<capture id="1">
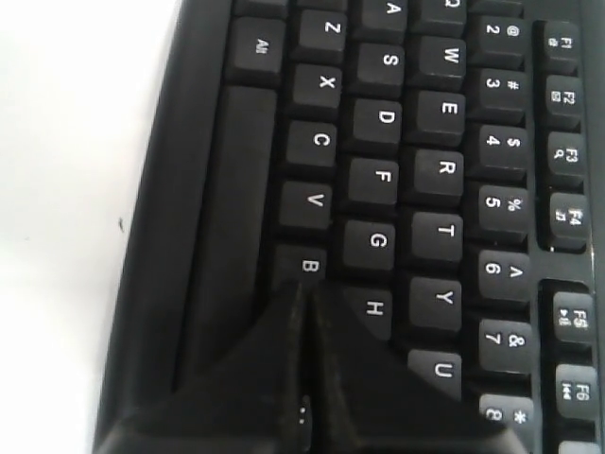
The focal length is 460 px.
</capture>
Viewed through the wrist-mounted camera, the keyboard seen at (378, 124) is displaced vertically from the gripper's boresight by 48 millimetres up.
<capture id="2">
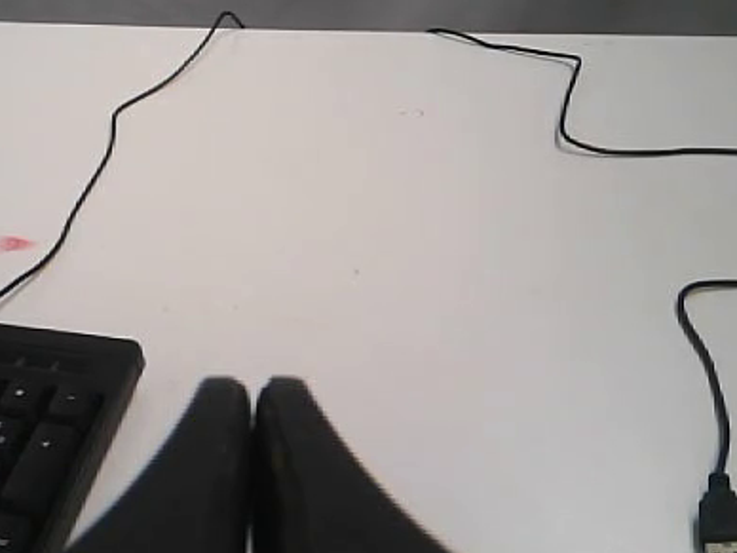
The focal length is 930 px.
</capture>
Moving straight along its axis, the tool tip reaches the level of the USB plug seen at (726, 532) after 151 millimetres.
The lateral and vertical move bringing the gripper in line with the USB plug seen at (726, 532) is 158 millimetres to the right and 126 millimetres down.
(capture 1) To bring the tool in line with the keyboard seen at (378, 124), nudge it right.
